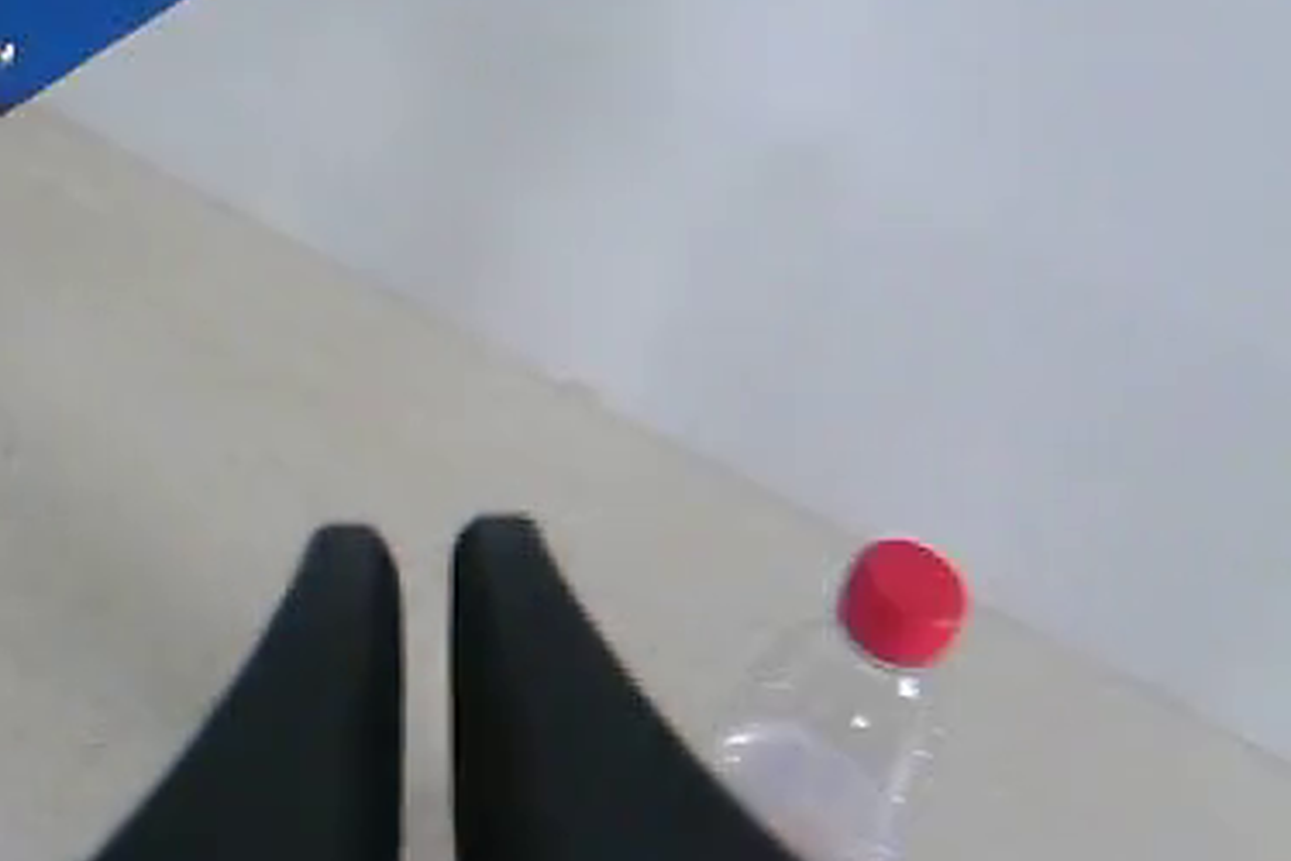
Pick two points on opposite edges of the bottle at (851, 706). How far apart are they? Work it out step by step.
Physical span: about 5.1 cm
Edge pixels: (755, 666), (926, 737)
Apparent span = sqrt((926 - 755)^2 + (737 - 666)^2) = 185 px
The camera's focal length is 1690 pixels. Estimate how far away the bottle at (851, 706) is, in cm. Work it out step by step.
Depth = focal length * physical span / apparent span = 1690 * 5.1 / 185 = 46.6 cm
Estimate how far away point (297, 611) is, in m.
0.102
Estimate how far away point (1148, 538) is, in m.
0.726
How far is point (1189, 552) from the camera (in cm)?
71.7
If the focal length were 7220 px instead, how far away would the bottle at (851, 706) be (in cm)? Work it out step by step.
Depth = focal length * physical span / apparent span = 7220 * 5.1 / 185 = 199.0 cm
